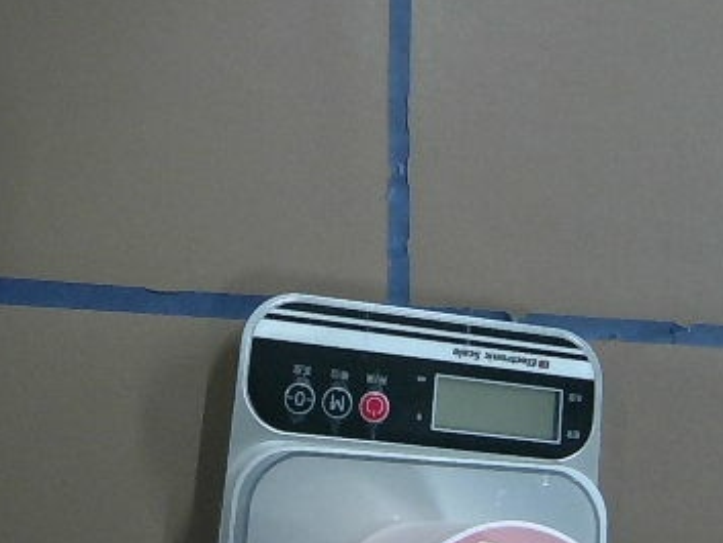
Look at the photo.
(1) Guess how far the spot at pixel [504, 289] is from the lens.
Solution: 40.5 cm.
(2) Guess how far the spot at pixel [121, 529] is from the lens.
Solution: 34.6 cm.
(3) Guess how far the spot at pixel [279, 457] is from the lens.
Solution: 33.6 cm.
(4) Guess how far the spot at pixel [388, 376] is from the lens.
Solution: 36.5 cm.
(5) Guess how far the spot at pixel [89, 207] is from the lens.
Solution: 35.6 cm.
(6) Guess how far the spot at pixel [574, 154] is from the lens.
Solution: 42.3 cm.
